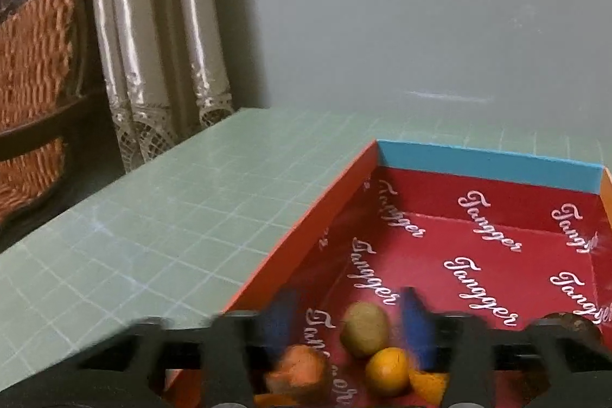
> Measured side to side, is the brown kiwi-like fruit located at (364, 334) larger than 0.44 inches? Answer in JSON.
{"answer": true}
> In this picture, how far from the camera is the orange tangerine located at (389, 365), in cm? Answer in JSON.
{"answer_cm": 15.6}
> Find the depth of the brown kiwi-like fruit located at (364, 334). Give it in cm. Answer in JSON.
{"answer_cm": 17.4}
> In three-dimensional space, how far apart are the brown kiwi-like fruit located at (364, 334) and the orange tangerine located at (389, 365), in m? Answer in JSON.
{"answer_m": 0.021}
